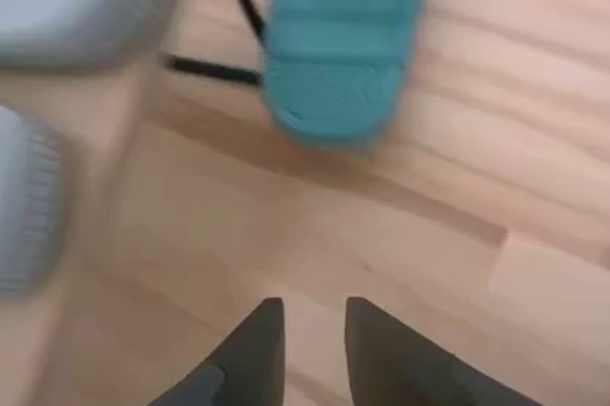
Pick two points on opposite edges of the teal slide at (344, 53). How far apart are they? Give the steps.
Real span: about 8.1 cm
Opposite edges: (265, 43), (407, 61)
Span in the image = sqrt((407 - 265)^2 + (61 - 43)^2) = 143 px
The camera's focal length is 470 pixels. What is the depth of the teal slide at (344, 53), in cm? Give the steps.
Distance = focal length * real span / span in the image = 470 * 8.1 / 143 = 26.6 cm
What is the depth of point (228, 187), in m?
0.34
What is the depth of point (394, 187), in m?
0.30
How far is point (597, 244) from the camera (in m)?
0.26
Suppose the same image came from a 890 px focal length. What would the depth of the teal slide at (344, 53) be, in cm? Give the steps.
Distance = focal length * real span / span in the image = 890 * 8.1 / 143 = 50.4 cm
